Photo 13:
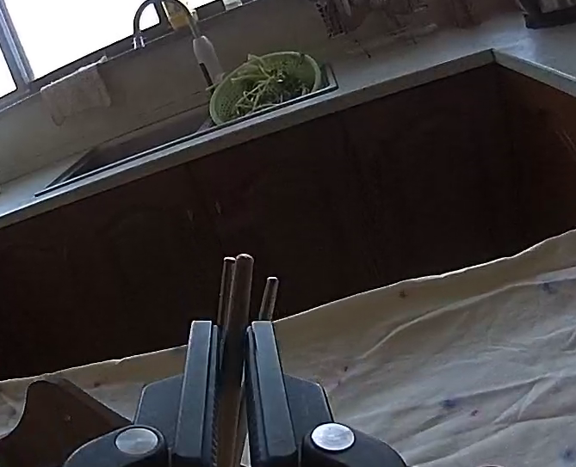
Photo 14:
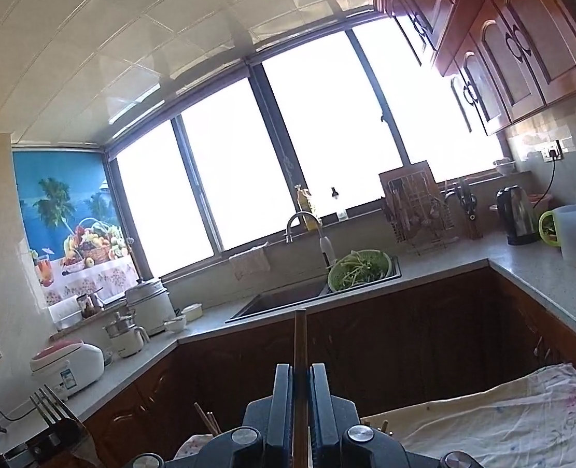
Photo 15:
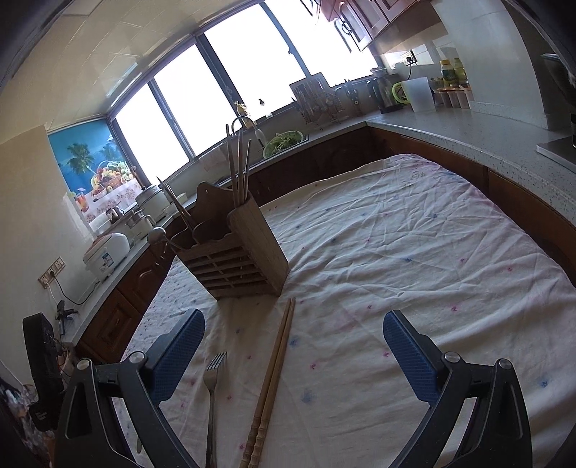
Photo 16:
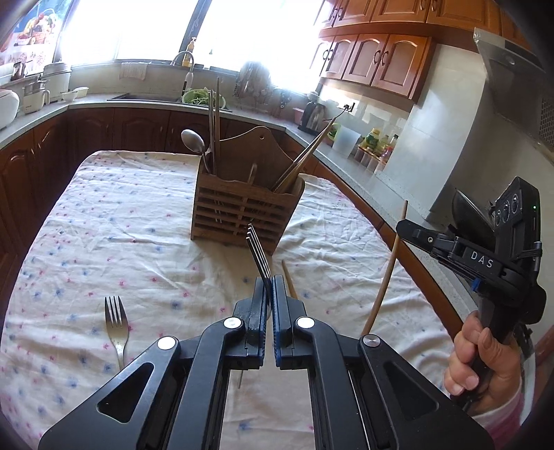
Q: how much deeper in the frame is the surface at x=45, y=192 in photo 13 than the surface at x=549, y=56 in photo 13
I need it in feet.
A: About 1.5ft
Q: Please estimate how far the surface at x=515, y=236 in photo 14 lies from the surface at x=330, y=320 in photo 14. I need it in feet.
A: About 2.7ft
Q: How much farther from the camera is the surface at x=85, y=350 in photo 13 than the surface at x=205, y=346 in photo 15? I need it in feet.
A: 3.6ft
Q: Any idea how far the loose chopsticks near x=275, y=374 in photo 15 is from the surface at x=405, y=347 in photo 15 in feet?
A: About 0.6ft
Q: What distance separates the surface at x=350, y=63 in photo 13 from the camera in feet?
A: About 4.4ft
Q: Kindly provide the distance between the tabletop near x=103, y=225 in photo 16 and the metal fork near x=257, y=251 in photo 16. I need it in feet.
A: About 1.0ft
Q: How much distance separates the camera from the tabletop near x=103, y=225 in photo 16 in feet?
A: About 0.9ft
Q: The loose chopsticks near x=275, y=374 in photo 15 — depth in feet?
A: About 0.7ft
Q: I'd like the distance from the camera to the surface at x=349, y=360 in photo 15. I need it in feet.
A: About 0.6ft
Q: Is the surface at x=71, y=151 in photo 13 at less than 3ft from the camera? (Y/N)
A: N
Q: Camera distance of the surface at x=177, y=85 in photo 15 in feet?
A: About 5.0ft
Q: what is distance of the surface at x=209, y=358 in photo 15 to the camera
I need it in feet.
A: About 0.9ft
